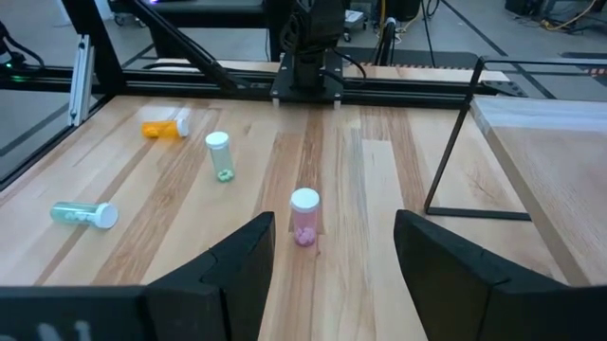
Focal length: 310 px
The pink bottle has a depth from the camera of 29 cm.
